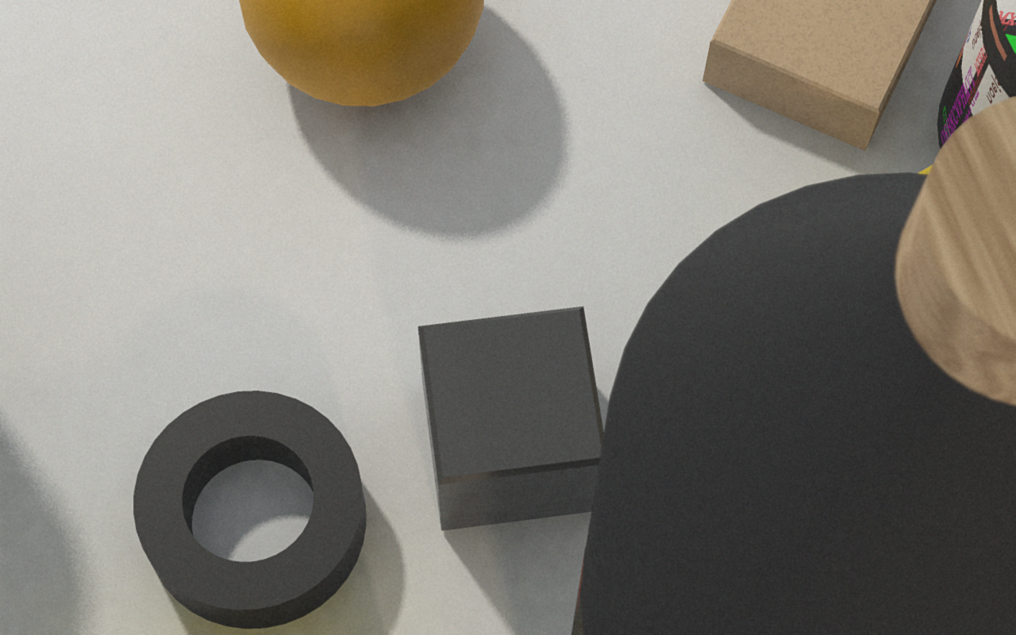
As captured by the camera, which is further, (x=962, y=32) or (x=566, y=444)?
(x=962, y=32)

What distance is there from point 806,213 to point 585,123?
29.3 centimetres

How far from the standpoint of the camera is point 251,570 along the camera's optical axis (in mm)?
502

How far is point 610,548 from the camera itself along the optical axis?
0.969 ft

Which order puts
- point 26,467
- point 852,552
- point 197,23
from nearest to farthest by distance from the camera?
1. point 852,552
2. point 26,467
3. point 197,23

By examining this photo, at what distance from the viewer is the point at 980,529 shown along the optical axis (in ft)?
0.800

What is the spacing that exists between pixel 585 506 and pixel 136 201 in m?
0.147

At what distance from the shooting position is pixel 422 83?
545 mm

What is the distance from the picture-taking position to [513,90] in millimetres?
574

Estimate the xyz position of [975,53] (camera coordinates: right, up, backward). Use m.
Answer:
(0.116, 0.066, -0.520)

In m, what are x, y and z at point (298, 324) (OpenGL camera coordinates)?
(-0.055, -0.002, -0.547)

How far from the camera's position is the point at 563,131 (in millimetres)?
569

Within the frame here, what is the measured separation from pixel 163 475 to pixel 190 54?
129mm

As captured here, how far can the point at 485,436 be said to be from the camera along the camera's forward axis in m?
0.493

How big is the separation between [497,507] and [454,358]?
0.132 ft

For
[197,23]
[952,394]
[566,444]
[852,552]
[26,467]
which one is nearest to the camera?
[952,394]

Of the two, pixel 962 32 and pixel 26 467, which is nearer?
pixel 26 467

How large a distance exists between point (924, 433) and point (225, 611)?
0.963ft

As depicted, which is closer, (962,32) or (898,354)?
(898,354)

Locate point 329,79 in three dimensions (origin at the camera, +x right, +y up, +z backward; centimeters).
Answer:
(-4.6, 6.1, -53.5)

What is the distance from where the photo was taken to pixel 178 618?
51.7 centimetres

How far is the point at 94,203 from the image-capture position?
0.560 metres

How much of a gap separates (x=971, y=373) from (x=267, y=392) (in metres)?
0.315
